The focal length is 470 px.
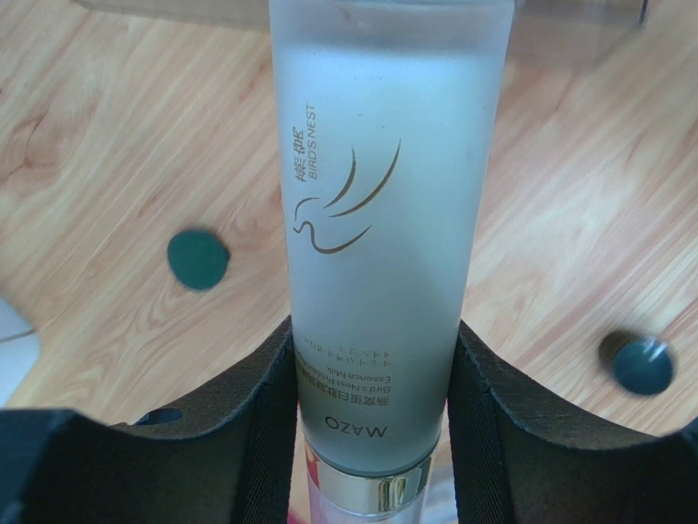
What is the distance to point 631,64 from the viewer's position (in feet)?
1.126

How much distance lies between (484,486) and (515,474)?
0.022 m

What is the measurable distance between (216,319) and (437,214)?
355mm

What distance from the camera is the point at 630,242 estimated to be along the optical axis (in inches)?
13.88

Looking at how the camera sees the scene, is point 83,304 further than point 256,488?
Yes

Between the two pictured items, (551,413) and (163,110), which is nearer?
(551,413)

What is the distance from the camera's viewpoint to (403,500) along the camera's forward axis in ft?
0.447

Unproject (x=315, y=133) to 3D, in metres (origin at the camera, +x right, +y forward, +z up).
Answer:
(-0.006, 0.085, 0.023)

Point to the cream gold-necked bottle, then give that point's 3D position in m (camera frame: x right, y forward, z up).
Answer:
(371, 207), at (0.004, 0.087, 0.010)

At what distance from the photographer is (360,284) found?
0.317ft

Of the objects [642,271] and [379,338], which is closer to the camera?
[379,338]

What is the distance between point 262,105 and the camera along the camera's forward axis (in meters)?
0.393

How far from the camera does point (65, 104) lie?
0.422 m

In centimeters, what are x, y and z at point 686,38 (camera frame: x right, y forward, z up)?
(25.2, 33.5, 16.8)

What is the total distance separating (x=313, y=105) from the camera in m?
0.083

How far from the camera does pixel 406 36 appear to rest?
0.073 meters

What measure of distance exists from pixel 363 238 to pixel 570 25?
13.92 inches

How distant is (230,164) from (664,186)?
34.6 cm
